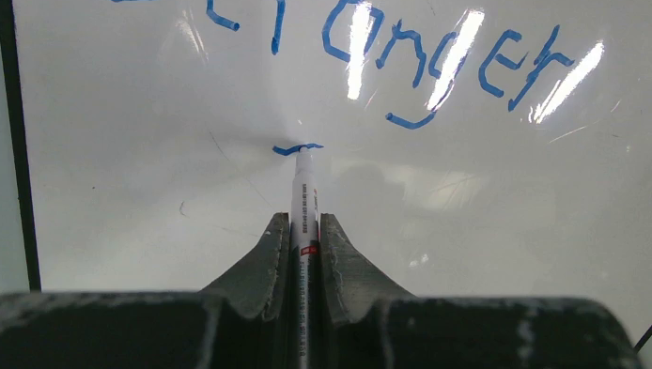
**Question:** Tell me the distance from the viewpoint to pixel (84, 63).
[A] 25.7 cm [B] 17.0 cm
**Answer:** B

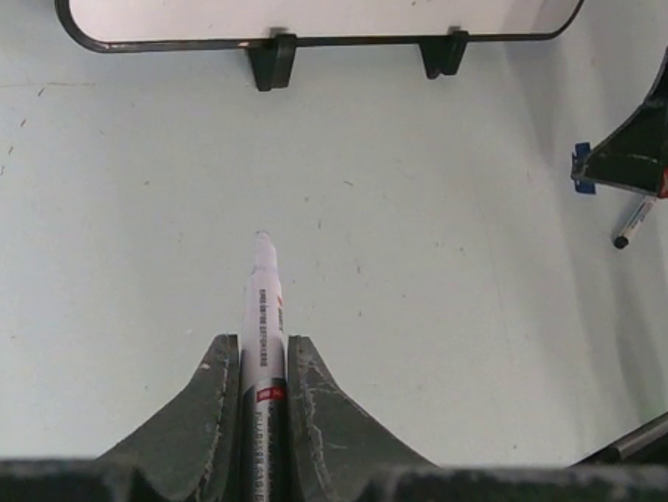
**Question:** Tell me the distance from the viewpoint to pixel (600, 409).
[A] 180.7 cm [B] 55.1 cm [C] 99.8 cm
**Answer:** B

